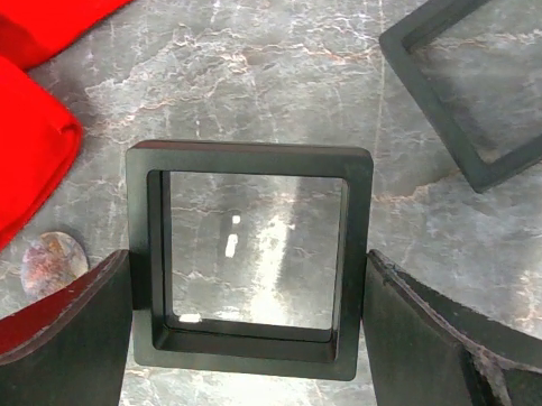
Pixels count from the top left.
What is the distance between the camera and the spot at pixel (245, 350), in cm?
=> 14.7 cm
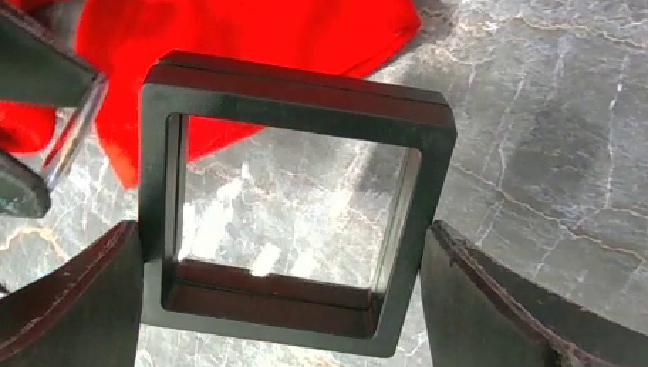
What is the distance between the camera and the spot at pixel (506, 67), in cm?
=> 18.7 cm
